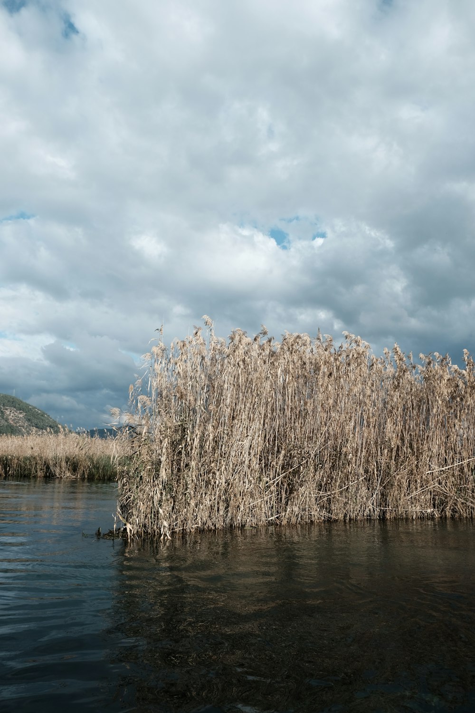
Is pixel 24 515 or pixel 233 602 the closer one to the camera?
pixel 233 602

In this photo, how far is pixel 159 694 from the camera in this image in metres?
3.20

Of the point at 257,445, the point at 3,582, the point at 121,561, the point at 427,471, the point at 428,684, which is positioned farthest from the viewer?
the point at 427,471

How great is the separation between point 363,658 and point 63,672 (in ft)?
7.76

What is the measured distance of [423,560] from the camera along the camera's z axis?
24.3 ft

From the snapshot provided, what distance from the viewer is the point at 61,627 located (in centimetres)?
429

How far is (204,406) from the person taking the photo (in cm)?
907

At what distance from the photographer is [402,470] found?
11484 mm

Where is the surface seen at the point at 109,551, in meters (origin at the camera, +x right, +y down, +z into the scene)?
(-2.01, 3.05, 7.29)

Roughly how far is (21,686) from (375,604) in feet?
12.1

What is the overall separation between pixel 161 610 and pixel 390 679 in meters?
2.35

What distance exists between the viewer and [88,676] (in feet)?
11.3

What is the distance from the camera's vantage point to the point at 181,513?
8312 millimetres

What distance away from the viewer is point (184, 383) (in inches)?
349

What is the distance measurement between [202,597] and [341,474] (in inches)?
245

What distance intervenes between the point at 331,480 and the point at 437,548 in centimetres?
291

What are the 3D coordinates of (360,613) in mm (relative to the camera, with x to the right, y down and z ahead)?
(1300, 2707, 4910)

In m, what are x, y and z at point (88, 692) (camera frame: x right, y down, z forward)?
(-1.03, 2.32, 3.22)

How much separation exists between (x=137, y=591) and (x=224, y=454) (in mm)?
3739

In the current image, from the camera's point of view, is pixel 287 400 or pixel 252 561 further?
pixel 287 400

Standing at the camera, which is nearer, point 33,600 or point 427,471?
point 33,600

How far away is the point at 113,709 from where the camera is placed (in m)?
3.02

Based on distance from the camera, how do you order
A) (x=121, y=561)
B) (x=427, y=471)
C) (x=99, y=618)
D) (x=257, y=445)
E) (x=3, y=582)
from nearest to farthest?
(x=99, y=618), (x=3, y=582), (x=121, y=561), (x=257, y=445), (x=427, y=471)
